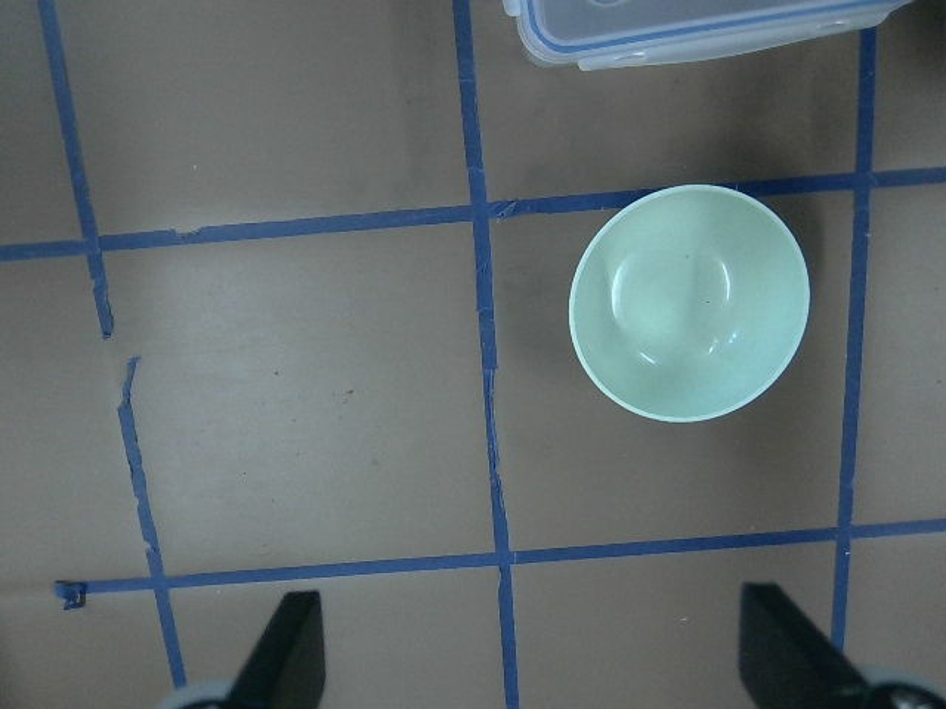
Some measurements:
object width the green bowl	0.135 m.
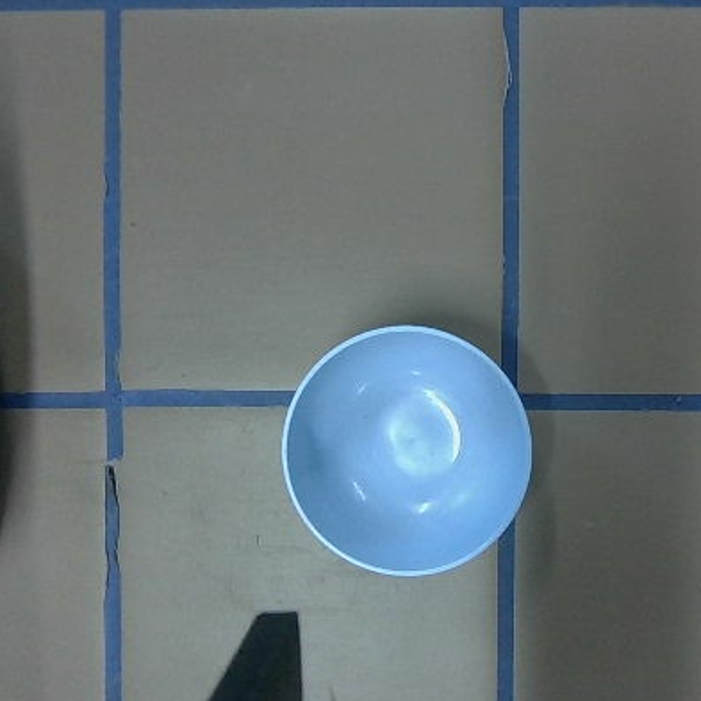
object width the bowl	0.138 m.
